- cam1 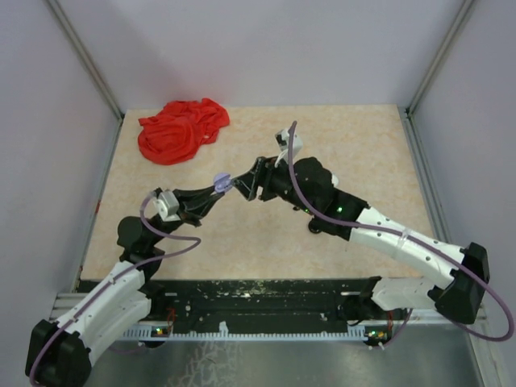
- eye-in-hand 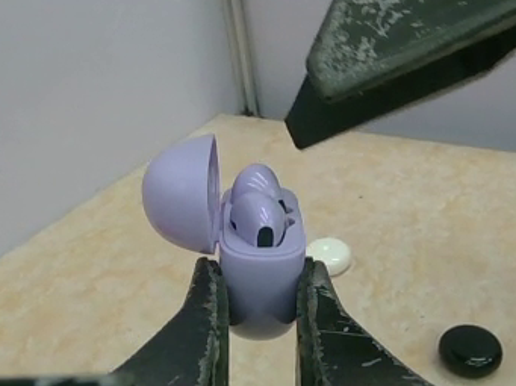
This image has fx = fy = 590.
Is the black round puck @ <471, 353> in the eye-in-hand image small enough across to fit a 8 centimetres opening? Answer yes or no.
yes
